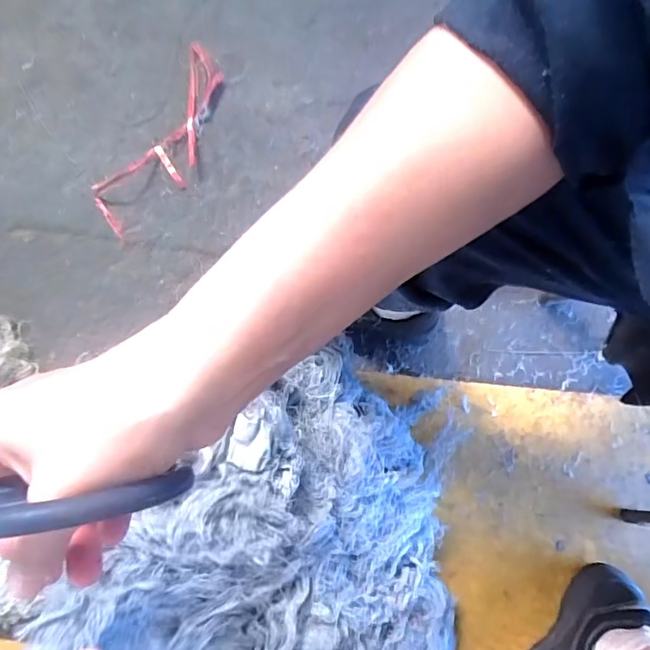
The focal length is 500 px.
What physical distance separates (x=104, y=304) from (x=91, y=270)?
0.06 metres

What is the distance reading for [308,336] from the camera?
0.700ft

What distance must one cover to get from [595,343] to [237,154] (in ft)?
2.05

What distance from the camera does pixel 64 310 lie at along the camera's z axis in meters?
0.77

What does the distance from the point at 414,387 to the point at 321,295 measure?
0.56 m

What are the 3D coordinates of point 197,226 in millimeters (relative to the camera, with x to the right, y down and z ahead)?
(-202, -156, 801)

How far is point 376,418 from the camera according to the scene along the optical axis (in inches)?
26.01

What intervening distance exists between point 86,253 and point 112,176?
13.0 cm

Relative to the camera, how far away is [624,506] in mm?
707

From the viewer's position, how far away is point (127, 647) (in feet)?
1.36

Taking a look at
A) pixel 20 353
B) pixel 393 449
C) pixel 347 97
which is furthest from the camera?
pixel 347 97

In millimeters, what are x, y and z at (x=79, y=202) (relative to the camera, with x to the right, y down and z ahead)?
(-387, -194, 796)

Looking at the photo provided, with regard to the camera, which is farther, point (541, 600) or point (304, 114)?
point (304, 114)

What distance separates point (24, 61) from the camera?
0.86 metres

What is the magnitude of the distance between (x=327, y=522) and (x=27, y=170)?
2.358 feet

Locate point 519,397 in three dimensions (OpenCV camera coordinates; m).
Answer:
(0.285, 0.106, 0.739)

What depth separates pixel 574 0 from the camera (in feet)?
0.61

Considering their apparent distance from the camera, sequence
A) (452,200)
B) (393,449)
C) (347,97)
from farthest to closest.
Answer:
1. (347,97)
2. (393,449)
3. (452,200)

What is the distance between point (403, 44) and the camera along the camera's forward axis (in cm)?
83.4

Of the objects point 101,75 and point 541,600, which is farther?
point 101,75

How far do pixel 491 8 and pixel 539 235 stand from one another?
0.14 metres

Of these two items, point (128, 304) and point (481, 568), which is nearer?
point (481, 568)

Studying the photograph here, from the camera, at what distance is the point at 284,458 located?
1.820ft
